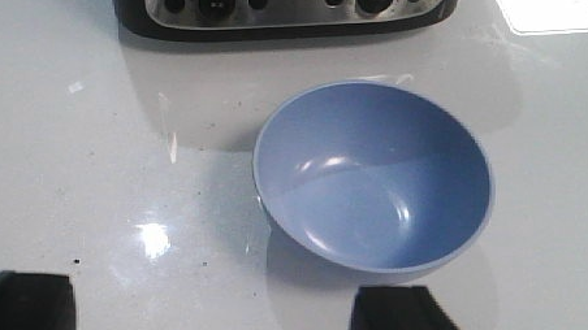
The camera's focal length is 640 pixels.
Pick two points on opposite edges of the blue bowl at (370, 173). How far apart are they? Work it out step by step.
Real span ~ 13.2 cm
Edge pixels: (258, 139), (488, 216)
Apparent span = sqrt((488 - 258)**2 + (216 - 139)**2) = 243 px
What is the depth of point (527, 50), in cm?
49.9
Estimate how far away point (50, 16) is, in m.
0.52
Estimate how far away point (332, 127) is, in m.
0.41
